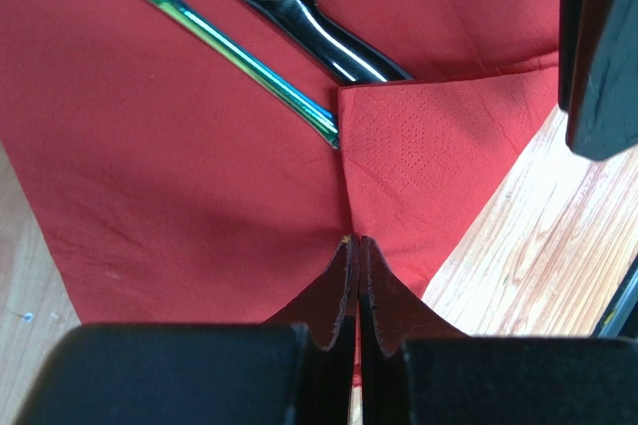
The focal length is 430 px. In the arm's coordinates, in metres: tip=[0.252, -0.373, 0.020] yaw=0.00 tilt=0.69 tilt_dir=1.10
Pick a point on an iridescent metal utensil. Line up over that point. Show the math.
Iridescent metal utensil: pixel (232, 53)
Spot straight below the gripper: (349, 237)
Error right in the picture ≈ -0.038 m
Error up in the picture ≈ 0.065 m
Picture right, in the arm's axes = (cos(yaw), sin(yaw)) = (cos(0.00), sin(0.00)) = (1.000, 0.000)
Picture up, in the arm's axes = (-sin(yaw), cos(yaw)) = (0.000, 1.000)
Move = error right × picture right + error up × picture up = -0.038 × (1.000, 0.000) + 0.065 × (0.000, 1.000) = (-0.038, 0.065) m
Goal = tip + move = (0.252, -0.373) + (-0.038, 0.065) = (0.214, -0.308) m
Length of the move = √((-0.038)² + 0.065²) = 0.075 m
Lined up before the move (within 0.02 m)? 0.075 ≥ 0.02, so no
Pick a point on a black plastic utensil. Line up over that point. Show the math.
Black plastic utensil: pixel (316, 16)
Spot straight below the gripper: (349, 237)
Error right in the picture ≈ -0.012 m
Error up in the picture ≈ 0.076 m
Picture right, in the arm's axes = (cos(yaw), sin(yaw)) = (cos(0.00), sin(0.00)) = (1.000, 0.000)
Picture up, in the arm's axes = (-sin(yaw), cos(yaw)) = (0.000, 1.000)
Move = error right × picture right + error up × picture up = -0.012 × (1.000, 0.000) + 0.076 × (0.000, 1.000) = (-0.012, 0.076) m
Goal = tip + move = (0.252, -0.373) + (-0.012, 0.076) = (0.240, -0.297) m
Length of the move = √((-0.012)² + 0.076²) = 0.077 m
Lined up before the move (within 0.02 m)? 0.077 ≥ 0.02, so no
